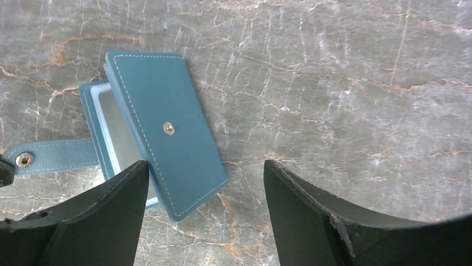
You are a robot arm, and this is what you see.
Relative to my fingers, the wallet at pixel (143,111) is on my left.
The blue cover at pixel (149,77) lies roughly 6.8 cm from the fingertips.
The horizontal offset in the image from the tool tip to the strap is 10.1 cm to the left.
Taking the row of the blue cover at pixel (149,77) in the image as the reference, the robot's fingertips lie below it.
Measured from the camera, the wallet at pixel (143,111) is 15.5 cm away.
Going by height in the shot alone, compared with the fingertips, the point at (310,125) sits higher.
